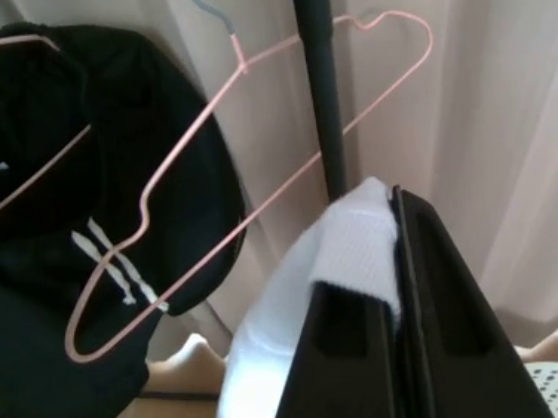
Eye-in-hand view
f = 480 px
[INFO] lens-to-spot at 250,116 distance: 709 millimetres
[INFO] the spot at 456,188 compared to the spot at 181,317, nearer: the spot at 456,188
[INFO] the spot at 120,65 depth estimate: 548 millimetres
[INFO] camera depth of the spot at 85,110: 495 millimetres
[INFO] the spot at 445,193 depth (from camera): 814 millimetres
